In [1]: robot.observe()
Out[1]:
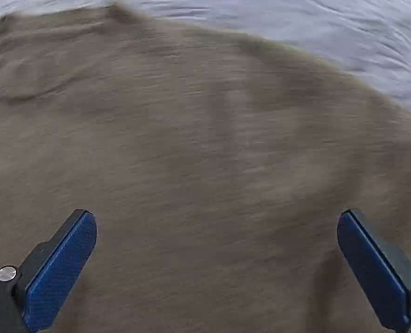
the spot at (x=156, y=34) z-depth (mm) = 154
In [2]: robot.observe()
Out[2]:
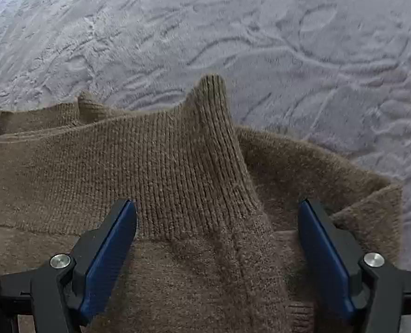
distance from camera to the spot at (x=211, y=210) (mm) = 120
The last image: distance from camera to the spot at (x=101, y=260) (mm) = 83
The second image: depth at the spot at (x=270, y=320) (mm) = 91
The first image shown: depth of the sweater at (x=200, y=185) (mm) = 121
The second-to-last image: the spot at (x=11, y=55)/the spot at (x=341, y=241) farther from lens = spot at (x=11, y=55)
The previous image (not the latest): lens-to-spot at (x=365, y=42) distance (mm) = 144
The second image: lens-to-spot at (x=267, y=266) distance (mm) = 101
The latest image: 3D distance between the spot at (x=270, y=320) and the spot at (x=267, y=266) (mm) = 21
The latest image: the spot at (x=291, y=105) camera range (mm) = 141
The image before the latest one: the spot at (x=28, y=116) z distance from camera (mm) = 143
